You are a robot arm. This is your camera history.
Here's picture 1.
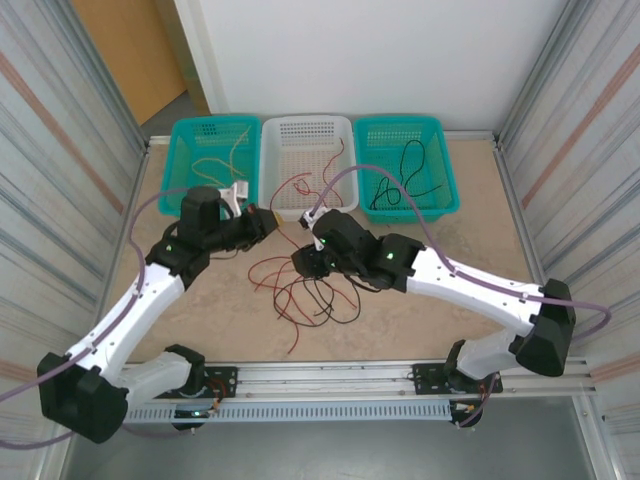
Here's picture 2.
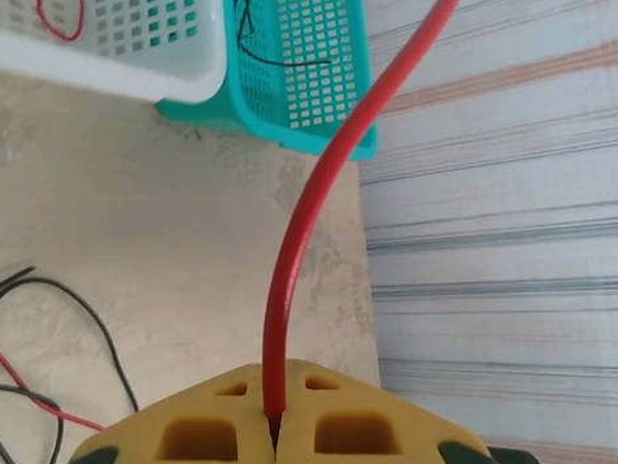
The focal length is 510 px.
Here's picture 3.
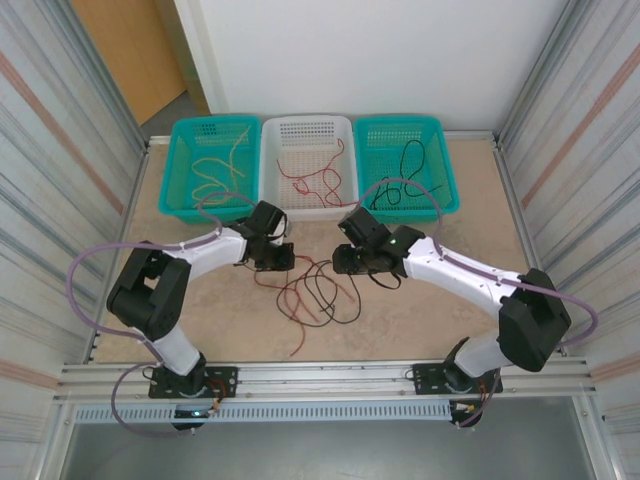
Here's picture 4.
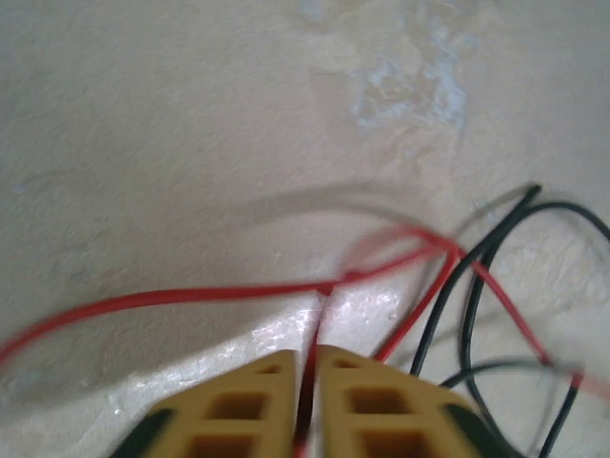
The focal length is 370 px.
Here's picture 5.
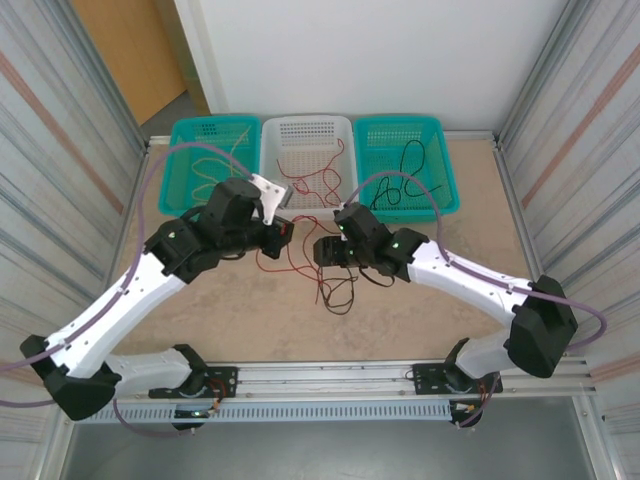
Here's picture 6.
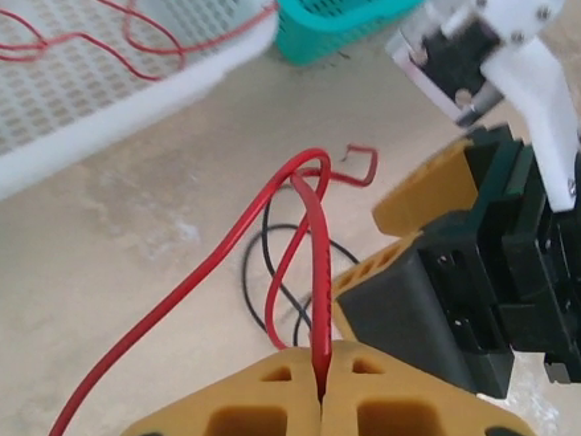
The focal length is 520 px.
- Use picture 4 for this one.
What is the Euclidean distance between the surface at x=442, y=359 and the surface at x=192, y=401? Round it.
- 10 cm.
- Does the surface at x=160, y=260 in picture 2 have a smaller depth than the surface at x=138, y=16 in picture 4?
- Nope.
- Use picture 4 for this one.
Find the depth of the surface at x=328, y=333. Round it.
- 12 cm.
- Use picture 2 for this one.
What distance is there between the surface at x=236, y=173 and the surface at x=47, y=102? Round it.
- 21 cm.
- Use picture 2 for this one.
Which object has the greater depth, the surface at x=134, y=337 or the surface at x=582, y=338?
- The surface at x=582, y=338.
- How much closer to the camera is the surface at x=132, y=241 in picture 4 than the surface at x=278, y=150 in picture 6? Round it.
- 33 cm.
